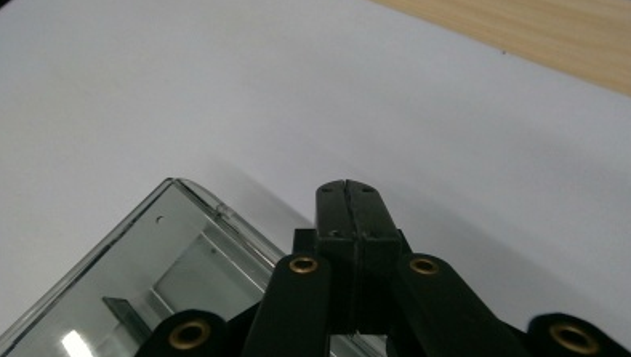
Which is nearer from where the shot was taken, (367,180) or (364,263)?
(364,263)

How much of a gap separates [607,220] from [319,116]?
151 millimetres

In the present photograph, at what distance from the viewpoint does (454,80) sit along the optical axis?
205 millimetres

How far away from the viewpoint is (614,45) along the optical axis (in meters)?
0.22

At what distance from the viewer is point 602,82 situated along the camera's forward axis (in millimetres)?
214

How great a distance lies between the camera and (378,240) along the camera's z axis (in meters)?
0.08

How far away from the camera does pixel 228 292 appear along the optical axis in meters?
0.17

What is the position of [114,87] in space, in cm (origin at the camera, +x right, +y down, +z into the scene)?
(-14.9, -6.8, 25.4)

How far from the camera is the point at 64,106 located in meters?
0.26

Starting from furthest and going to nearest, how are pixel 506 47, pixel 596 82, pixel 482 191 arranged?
pixel 506 47
pixel 596 82
pixel 482 191

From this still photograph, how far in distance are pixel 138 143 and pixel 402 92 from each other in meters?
0.17

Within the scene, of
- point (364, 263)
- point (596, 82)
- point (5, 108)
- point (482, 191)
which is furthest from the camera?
point (5, 108)

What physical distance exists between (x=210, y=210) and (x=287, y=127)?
0.07 m

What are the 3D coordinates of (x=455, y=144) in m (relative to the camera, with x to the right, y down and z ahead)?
(0.075, -0.018, 0.187)

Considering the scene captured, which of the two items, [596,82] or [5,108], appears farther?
[5,108]

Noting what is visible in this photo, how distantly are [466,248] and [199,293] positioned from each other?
13.3 centimetres

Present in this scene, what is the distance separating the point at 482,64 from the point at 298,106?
112 mm

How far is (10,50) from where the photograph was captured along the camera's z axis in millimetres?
299

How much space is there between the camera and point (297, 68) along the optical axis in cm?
23.1

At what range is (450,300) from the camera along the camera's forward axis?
6.1cm

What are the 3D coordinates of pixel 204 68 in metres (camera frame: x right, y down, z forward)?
(-0.079, -0.079, 0.246)

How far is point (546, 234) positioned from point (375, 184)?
8.1cm

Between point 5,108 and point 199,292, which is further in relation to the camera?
point 5,108
